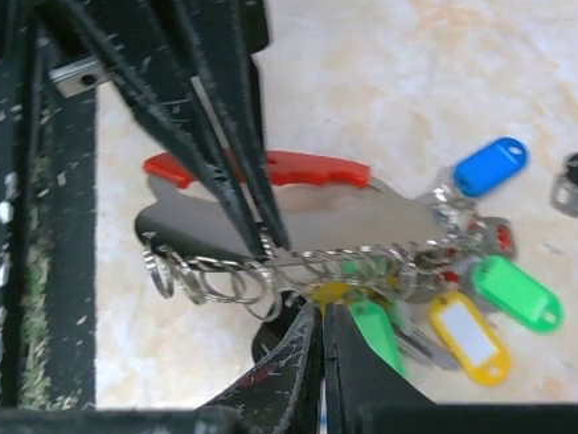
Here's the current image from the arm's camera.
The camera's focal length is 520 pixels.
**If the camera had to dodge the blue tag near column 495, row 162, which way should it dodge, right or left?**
left

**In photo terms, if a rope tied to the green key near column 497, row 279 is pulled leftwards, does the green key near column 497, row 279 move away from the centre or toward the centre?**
toward the centre

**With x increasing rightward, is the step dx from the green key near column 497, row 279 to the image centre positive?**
no

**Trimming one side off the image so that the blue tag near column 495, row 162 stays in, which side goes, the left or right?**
left

